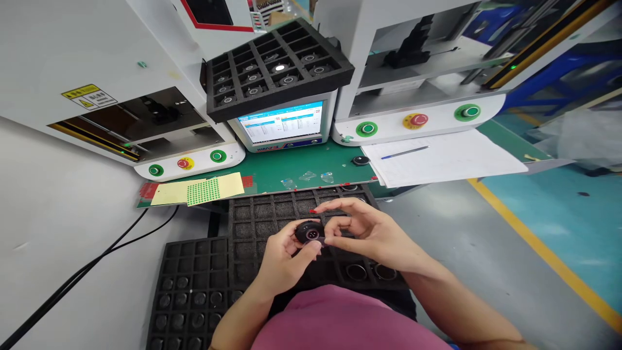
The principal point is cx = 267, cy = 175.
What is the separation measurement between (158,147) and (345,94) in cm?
65.0

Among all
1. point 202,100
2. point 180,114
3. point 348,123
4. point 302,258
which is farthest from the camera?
point 180,114

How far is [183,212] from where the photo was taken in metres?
0.824

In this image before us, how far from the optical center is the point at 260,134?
1.569 feet

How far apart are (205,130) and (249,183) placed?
31.8 cm

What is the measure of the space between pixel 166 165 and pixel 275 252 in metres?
0.571

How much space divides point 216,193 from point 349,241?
17.55 inches

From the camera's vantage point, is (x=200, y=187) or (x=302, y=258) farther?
(x=200, y=187)

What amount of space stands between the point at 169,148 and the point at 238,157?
271 millimetres

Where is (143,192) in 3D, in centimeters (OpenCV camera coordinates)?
(-49.1, 8.9, 61.7)

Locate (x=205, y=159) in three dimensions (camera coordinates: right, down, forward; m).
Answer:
(-0.221, -0.073, 0.550)

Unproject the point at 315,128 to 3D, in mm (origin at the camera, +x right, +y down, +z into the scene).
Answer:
(141, -184, 462)

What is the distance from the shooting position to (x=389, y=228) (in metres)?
0.176

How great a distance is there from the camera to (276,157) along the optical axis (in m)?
0.554

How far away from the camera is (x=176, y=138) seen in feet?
1.921

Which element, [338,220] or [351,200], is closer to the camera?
[351,200]

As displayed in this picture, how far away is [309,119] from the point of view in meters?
0.425

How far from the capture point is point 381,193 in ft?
2.954

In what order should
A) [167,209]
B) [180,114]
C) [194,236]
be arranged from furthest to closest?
[194,236], [167,209], [180,114]

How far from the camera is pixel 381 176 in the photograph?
0.434m

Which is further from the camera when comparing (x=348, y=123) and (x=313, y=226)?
(x=348, y=123)

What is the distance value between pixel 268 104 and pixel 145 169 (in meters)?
0.559

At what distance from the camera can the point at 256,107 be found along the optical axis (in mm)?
345
